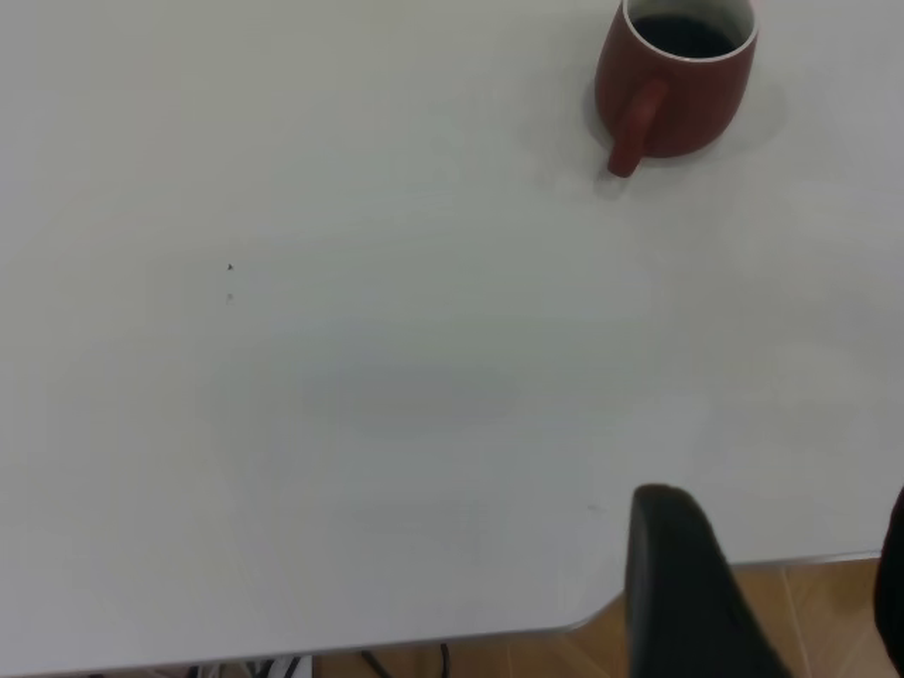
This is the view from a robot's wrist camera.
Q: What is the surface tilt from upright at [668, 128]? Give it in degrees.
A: 1
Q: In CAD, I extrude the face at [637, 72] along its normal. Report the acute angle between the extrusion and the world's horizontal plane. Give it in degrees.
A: 8
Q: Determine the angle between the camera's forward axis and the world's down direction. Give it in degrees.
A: 25
